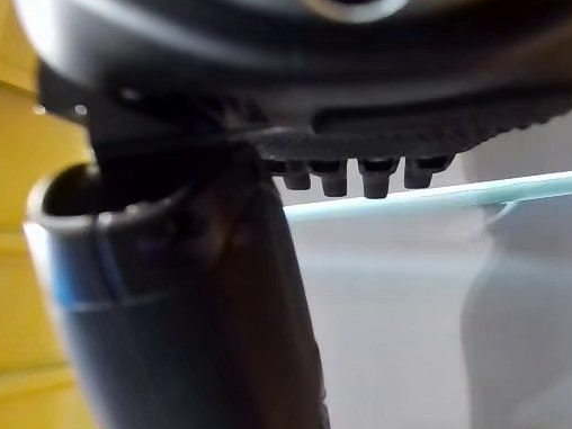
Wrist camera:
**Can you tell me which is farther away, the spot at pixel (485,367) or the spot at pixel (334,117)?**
The spot at pixel (485,367)

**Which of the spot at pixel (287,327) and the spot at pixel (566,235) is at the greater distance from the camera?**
The spot at pixel (566,235)

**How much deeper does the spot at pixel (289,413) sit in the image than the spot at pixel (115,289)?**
2.4 centimeters

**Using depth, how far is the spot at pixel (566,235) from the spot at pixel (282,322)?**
13.7 centimeters

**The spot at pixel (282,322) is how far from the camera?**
6.2 centimeters

